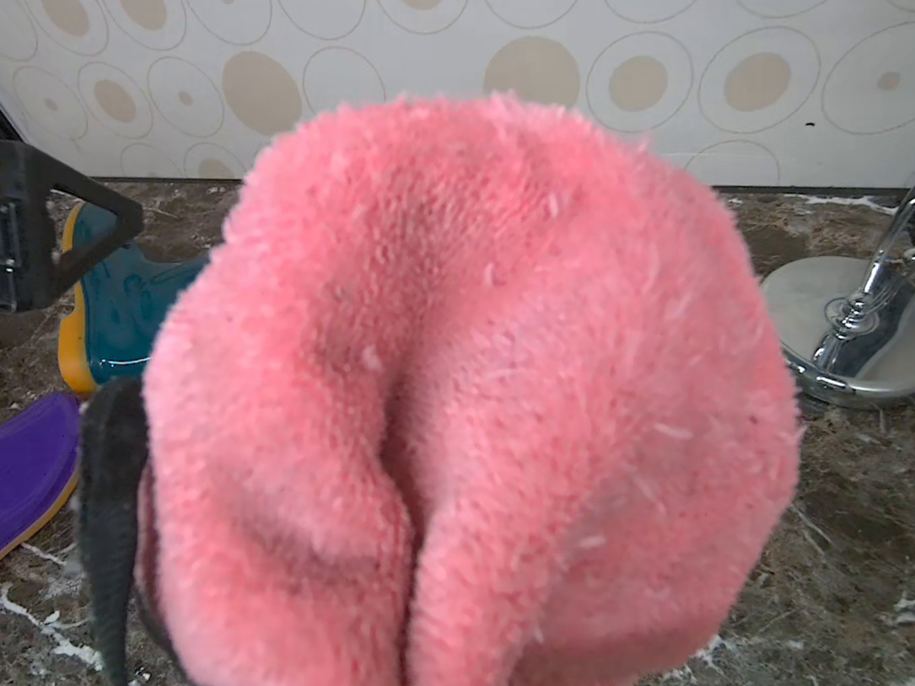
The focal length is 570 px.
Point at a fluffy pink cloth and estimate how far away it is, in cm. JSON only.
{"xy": [469, 388], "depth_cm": 7.4}
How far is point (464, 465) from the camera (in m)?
0.07
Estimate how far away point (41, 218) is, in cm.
24.8
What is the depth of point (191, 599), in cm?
7.0
